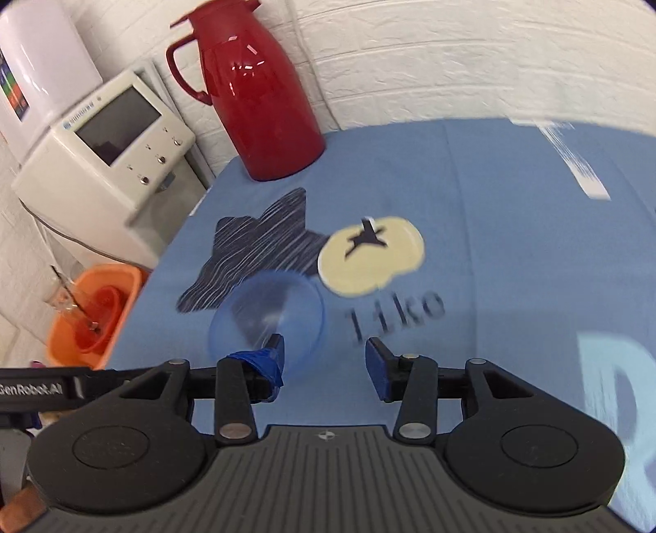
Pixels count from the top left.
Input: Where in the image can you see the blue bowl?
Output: <267, 317>
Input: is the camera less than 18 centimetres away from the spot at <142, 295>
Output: no
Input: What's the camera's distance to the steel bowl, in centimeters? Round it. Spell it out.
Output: no steel bowl visible
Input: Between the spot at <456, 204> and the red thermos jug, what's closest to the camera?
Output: the spot at <456, 204>
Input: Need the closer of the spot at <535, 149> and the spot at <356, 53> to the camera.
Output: the spot at <535, 149>
